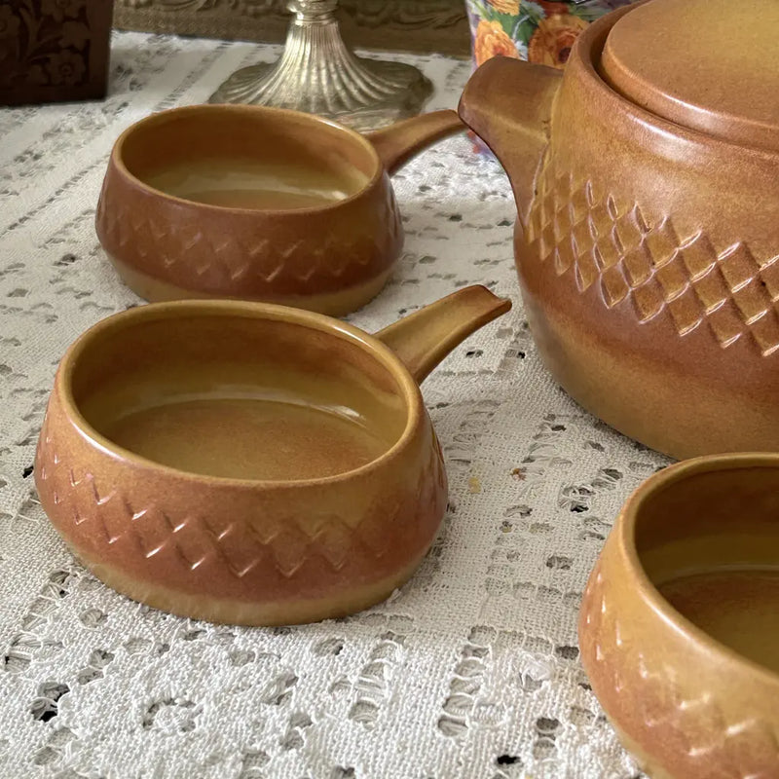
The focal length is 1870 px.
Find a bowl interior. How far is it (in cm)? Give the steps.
Location: (240, 394)
Edge pixels: (70, 380), (406, 415)
Span in the image = sqrt((406 - 70)**2 + (415 - 380)**2) = 338 px
Physical span ~ 10.9 cm
Distance from the camera = focal length * physical span / span in the image = 1870 * 10.9 / 338 = 60.3 cm
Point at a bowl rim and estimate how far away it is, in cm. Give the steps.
Location: (239, 312)
Edge pixels: (57, 370), (420, 393)
Span in the image = sqrt((420 - 57)**2 + (393 - 370)**2) = 364 px
Physical span ~ 11.2 cm
Distance from the camera = focal length * physical span / span in the image = 1870 * 11.2 / 364 = 57.5 cm
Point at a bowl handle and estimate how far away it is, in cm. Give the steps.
Location: (441, 327)
Edge pixels: (395, 352), (504, 298)
Span in the image = sqrt((504 - 395)**2 + (352 - 298)**2) = 122 px
Physical span ~ 4.1 cm
Distance from the camera = focal length * physical span / span in the image = 1870 * 4.1 / 122 = 62.8 cm
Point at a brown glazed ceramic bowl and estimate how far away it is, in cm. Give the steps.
Location: (249, 454)
Edge pixels: (35, 477), (432, 434)
Span in the image = sqrt((432 - 35)**2 + (477 - 434)**2) = 399 px
Physical span ~ 11.9 cm
Distance from the camera = focal length * physical span / span in the image = 1870 * 11.9 / 399 = 55.8 cm
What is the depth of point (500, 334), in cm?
70.1
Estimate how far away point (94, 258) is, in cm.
73.8
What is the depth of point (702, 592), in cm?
54.3
